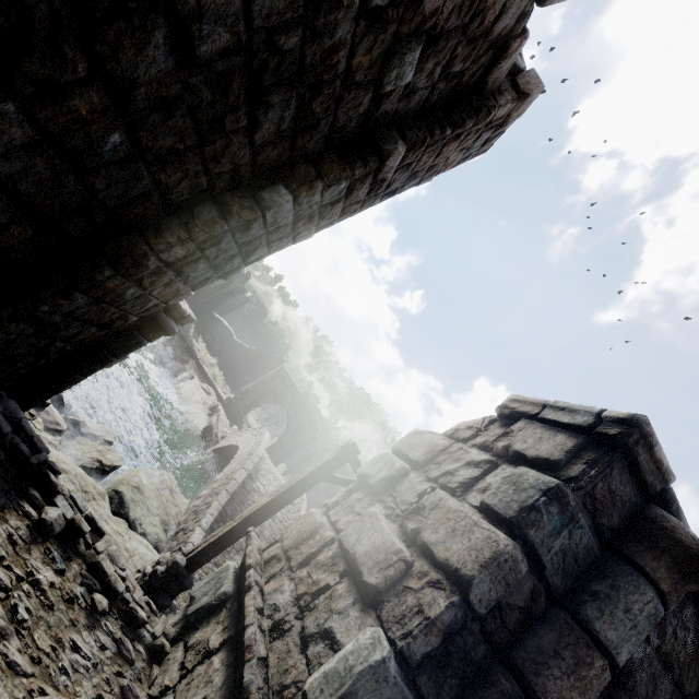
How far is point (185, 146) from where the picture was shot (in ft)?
8.41

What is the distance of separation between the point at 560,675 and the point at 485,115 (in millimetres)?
5451

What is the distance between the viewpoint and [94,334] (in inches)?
156

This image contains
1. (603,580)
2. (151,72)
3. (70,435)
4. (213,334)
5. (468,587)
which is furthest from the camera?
(213,334)

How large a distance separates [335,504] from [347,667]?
7.34 feet

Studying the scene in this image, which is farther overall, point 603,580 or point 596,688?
point 603,580

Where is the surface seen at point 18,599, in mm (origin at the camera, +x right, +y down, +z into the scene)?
(-2623, 1975, 2766)

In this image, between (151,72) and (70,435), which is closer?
(151,72)

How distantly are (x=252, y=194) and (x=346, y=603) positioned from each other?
12.6 feet

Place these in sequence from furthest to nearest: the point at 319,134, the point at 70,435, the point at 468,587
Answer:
the point at 70,435
the point at 319,134
the point at 468,587

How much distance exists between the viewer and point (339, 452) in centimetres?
677

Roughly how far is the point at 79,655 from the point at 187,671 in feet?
3.09

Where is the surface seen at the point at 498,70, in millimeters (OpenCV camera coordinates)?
(1648, -3085, 3863)

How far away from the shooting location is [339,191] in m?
4.00

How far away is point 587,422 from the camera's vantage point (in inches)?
131

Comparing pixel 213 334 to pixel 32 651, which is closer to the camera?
pixel 32 651

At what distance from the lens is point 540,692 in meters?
2.41

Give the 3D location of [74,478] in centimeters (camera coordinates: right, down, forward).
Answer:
(-573, 270, 729)

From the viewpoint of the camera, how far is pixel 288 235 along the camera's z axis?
4379mm

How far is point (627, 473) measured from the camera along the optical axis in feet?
9.90

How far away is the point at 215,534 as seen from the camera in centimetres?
628

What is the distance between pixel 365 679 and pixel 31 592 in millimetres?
2797

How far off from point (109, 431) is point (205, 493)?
436 centimetres
